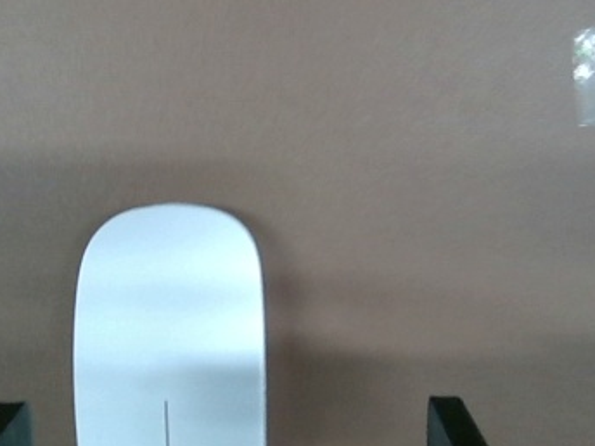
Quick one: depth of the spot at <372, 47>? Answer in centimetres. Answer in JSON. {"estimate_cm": 21}
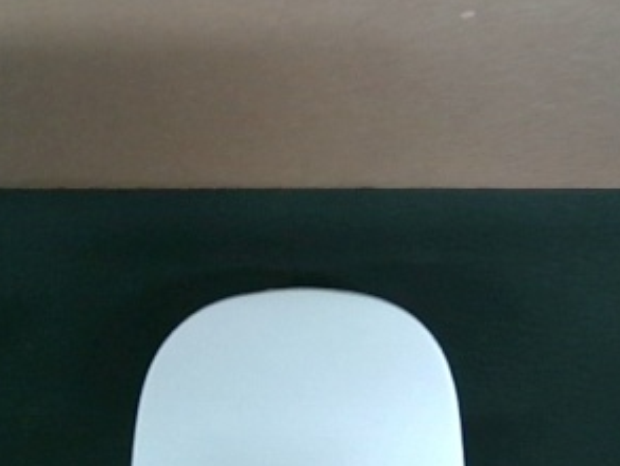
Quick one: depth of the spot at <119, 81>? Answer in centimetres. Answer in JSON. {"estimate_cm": 16}
